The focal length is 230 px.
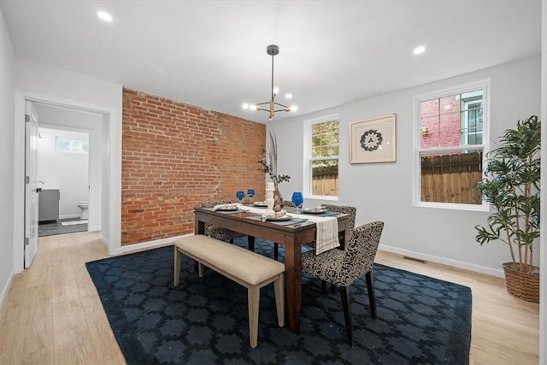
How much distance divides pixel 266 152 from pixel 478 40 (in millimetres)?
3999

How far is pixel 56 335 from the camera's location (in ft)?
5.32

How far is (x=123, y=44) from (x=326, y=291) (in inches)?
128

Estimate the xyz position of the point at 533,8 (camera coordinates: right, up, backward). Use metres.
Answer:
(2.05, 1.37, -1.79)

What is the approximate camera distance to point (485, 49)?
7.72 feet

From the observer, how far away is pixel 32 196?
2961 mm

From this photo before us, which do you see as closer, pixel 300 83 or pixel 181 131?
pixel 300 83

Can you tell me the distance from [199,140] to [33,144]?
2.22 metres

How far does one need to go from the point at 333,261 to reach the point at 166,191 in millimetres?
3170

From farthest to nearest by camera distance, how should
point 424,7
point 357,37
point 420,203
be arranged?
1. point 420,203
2. point 357,37
3. point 424,7

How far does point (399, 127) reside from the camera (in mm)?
3439

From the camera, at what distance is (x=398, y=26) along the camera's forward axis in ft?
6.65

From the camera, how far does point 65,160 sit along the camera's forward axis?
5.93 m

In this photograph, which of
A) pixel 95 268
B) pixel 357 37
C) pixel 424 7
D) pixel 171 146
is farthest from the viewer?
pixel 171 146

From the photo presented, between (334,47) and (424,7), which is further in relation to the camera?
(334,47)

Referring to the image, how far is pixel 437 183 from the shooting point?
10.6ft

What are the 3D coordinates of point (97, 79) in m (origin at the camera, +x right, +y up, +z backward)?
(-2.46, 1.43, -3.16)

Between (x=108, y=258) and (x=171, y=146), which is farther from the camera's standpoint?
(x=171, y=146)

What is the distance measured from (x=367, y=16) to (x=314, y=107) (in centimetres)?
235

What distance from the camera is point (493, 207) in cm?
271

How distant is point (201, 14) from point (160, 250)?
3144 millimetres

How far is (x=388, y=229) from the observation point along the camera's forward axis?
357 centimetres

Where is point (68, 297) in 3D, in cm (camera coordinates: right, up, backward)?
(-191, -108, -212)
